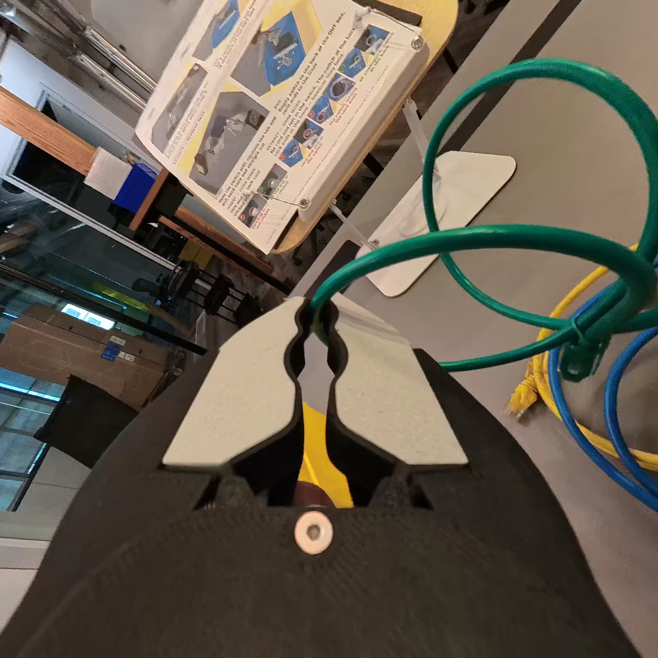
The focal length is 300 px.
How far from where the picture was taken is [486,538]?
0.176ft

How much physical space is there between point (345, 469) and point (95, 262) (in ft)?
17.589

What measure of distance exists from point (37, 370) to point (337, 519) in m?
4.261

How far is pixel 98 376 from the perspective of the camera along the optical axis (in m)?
3.257

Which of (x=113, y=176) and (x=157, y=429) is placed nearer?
(x=157, y=429)

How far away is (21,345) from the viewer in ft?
9.356

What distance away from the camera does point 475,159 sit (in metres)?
0.425

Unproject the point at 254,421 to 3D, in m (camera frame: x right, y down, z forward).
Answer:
(-0.018, 0.022, 0.071)

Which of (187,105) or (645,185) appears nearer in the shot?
(645,185)

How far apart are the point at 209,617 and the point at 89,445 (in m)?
1.376

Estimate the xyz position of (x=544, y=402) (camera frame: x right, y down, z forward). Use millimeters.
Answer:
(169, 57, 248)

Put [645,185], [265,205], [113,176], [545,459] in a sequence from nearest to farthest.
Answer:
[545,459] < [645,185] < [265,205] < [113,176]

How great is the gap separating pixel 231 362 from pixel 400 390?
0.159 ft

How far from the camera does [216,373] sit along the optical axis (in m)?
0.084

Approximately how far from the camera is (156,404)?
0.074 metres

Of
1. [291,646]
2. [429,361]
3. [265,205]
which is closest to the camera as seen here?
[291,646]

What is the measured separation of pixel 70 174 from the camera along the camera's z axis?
335.4 centimetres

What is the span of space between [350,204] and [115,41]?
3.365 m

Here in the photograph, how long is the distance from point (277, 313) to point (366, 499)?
0.221 meters

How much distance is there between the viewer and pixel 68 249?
156.91 inches

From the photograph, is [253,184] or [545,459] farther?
[253,184]

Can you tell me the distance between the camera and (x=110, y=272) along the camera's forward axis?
4272 mm

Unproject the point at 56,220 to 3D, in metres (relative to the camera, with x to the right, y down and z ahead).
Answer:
(-3.593, -1.432, 3.793)
